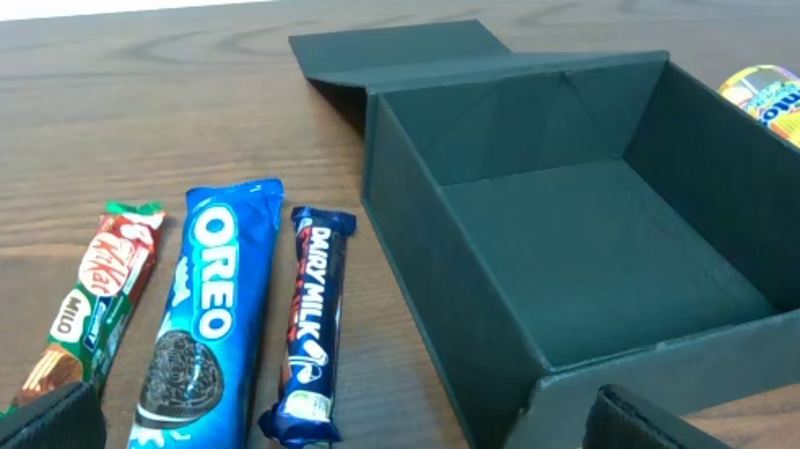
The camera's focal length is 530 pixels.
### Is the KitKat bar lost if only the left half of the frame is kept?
no

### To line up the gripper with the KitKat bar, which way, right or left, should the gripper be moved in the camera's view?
left

